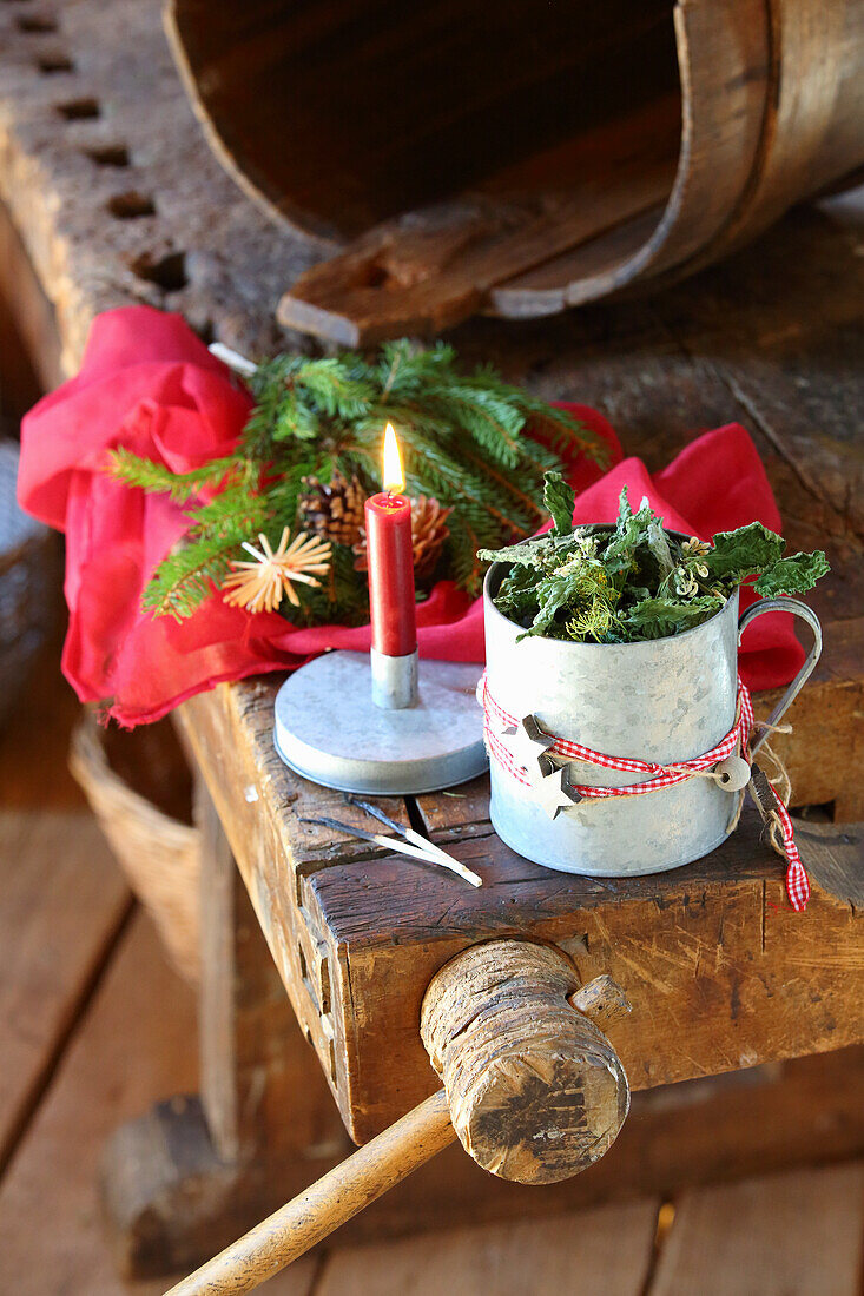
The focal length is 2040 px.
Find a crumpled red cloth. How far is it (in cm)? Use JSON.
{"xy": [206, 423], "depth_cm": 106.3}
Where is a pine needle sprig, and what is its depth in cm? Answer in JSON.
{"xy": [348, 440], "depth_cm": 102.9}
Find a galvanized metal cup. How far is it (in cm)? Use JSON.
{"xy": [624, 723], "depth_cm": 77.1}
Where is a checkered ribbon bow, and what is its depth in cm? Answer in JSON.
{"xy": [661, 775], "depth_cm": 78.2}
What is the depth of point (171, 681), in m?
0.950
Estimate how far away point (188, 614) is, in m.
0.935
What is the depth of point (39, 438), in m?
1.086
